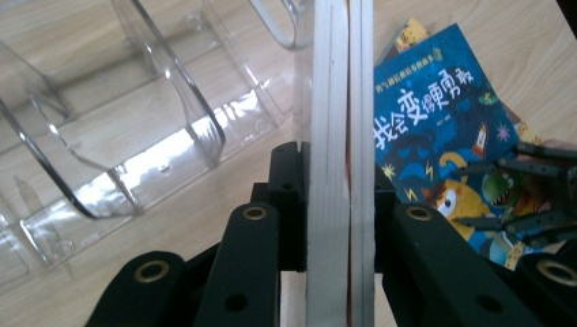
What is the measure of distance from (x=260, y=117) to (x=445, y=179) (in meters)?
0.21

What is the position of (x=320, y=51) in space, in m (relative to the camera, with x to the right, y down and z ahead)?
(0.008, -0.028, 0.074)

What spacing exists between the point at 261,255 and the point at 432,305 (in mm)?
34

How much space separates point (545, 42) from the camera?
0.45 meters

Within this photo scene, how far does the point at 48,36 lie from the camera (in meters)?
0.26

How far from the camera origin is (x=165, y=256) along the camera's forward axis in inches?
2.49

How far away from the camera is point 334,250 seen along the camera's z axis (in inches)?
2.81

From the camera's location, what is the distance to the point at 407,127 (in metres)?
0.32

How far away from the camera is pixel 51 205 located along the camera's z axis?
24.3cm

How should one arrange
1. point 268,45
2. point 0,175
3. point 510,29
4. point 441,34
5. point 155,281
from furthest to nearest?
point 510,29 > point 441,34 > point 268,45 > point 0,175 > point 155,281

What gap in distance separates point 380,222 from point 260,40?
28.1 cm

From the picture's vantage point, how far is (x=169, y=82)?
0.928ft

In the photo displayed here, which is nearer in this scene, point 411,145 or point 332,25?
point 332,25

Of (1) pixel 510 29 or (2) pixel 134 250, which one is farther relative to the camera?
(1) pixel 510 29

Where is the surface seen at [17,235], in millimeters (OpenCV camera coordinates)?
(-217, 57, 235)

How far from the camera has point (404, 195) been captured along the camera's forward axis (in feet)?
1.01

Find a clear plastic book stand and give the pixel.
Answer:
[136, 123]

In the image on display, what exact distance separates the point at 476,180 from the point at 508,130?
0.285 feet
